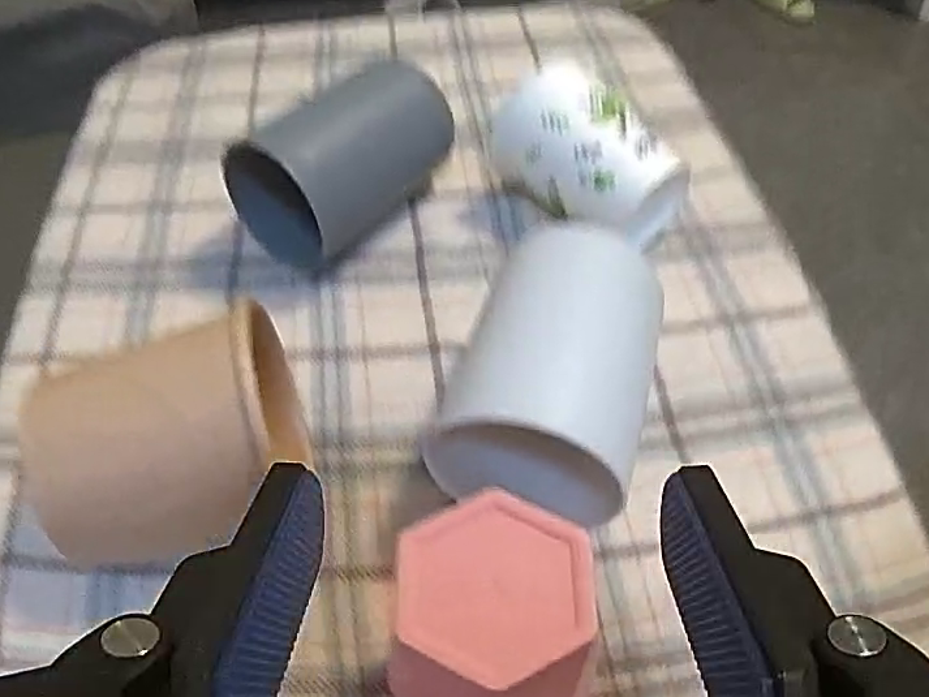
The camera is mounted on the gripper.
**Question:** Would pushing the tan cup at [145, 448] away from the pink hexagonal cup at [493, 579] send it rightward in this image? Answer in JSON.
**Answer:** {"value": "no"}

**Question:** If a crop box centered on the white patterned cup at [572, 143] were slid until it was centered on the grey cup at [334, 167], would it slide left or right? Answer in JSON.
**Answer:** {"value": "left"}

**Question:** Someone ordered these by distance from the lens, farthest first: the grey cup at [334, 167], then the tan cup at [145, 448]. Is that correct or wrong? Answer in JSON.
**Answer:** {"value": "correct"}

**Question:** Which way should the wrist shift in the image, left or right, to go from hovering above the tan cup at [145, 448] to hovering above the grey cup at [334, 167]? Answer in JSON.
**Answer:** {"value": "right"}

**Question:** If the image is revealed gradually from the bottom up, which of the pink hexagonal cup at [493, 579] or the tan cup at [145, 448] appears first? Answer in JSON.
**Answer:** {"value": "the pink hexagonal cup"}

